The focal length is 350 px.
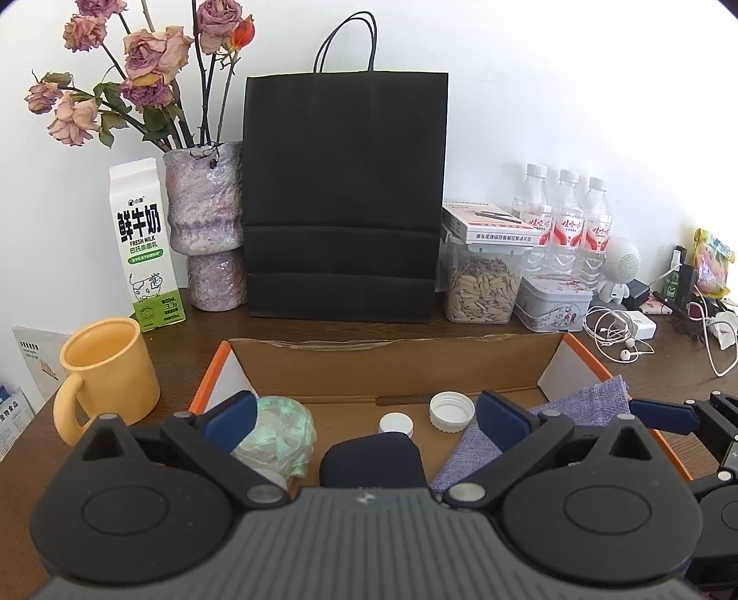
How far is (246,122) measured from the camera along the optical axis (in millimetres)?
368

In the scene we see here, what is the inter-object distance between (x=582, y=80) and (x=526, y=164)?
0.202 metres

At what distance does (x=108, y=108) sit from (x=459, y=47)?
527mm

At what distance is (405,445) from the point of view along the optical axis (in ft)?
0.772

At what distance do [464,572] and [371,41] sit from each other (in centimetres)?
55.8

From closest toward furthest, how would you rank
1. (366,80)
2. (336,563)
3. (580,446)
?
(336,563), (580,446), (366,80)

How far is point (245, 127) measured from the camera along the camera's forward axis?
0.371 m

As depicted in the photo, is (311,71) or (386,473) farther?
(311,71)

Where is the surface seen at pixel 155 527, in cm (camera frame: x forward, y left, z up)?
(4.2, 3.7, -3.8)

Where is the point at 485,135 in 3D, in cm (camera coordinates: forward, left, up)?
(45.9, -18.2, 26.5)

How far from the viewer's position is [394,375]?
31.3 centimetres

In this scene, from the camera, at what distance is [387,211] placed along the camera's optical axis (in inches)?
16.23

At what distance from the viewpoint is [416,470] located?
0.218m

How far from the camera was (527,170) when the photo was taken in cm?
46.1

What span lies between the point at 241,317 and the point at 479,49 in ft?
1.795

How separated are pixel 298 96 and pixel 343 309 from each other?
0.286 metres

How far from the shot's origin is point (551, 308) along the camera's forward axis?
434 mm

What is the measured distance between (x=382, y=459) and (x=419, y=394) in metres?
0.113

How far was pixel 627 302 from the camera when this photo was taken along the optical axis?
51.8 centimetres

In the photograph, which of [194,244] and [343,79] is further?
[194,244]

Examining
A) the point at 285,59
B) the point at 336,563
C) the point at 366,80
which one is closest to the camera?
the point at 336,563

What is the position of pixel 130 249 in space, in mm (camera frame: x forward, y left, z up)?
(370, 312, 76)

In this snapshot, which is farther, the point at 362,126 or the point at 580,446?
the point at 362,126
